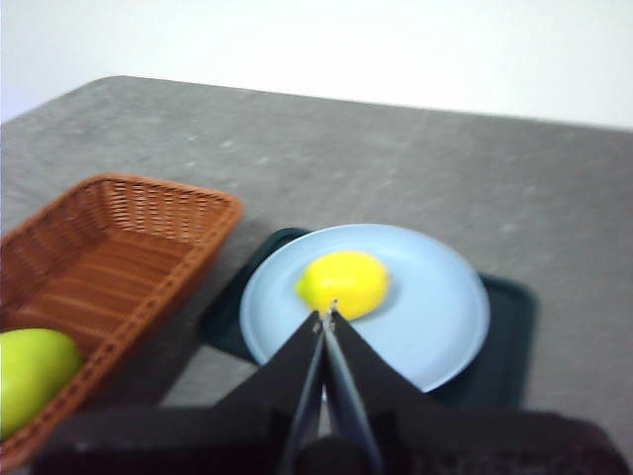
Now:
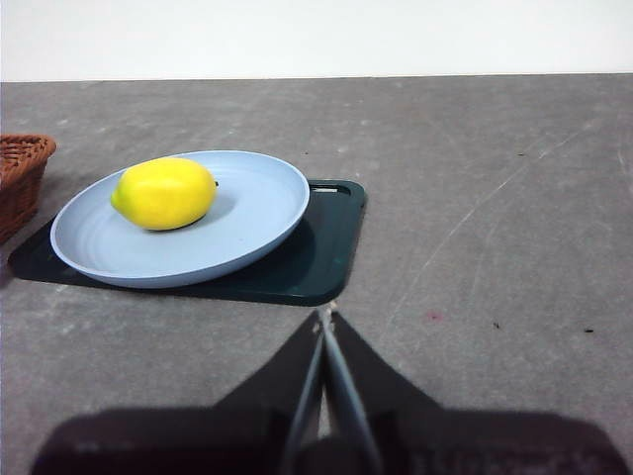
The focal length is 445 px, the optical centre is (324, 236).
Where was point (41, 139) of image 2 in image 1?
[231, 201]
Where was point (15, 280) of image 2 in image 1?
[204, 346]
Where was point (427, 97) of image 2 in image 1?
[605, 160]
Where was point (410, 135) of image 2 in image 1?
[587, 218]
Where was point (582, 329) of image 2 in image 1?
out of view
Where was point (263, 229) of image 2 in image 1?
[432, 336]
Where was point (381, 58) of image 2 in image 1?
[552, 101]
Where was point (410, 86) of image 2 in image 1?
[584, 140]
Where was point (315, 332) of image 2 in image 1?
on the gripper
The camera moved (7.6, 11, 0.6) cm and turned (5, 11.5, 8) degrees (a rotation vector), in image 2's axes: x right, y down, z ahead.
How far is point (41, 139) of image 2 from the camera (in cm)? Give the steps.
In image 1: (231, 201)
Lens distortion: small
Corrected for the turn = (231, 201) rotated by (-5, -11.5, -8) degrees = (131, 260)
Shift in y = 260 − 139 = 121 px
Pixels from centre = 260 − 236 = 24 px
Depth = (focal length × move down − pixels from centre × move ahead) / shift = (445 × 11 − 24 × 0.6) / 121 = (4895 − 14.4) / 121 = 4880.6 / 121 = 40.3 cm
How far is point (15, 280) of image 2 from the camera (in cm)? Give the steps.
In image 1: (204, 346)
Lens distortion: small
Corrected for the turn = (204, 346) rotated by (-5, -11.5, -8) degrees = (118, 423)
Shift in y = 423 − 280 = 143 px
Pixels from centre = 423 − 236 = 187 px
Depth = (focal length × move down − pixels from centre × move ahead) / shift = (445 × 11 − 187 × 0.6) / 143 = (4895 − 112.2) / 143 = 4782.8 / 143 = 33.4 cm
